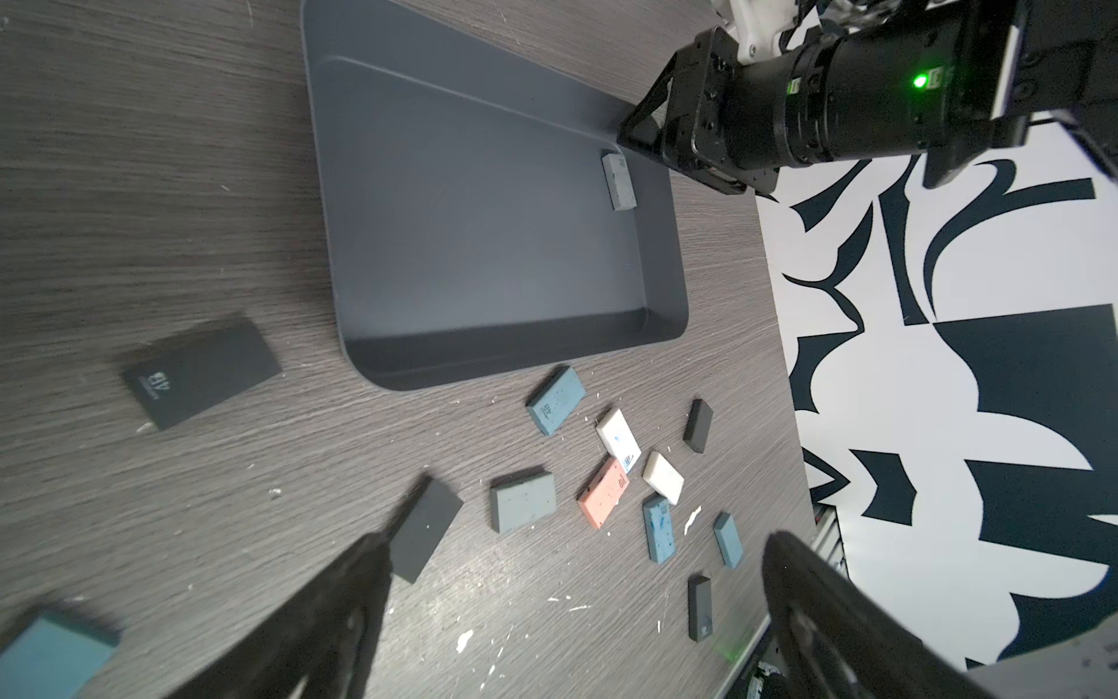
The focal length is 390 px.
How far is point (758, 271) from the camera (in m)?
0.561
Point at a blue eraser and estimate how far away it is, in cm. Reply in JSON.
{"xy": [556, 399], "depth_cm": 28.2}
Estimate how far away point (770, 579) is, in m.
0.092
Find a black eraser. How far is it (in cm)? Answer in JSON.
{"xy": [219, 365], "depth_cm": 17.0}
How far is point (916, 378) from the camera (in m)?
0.527
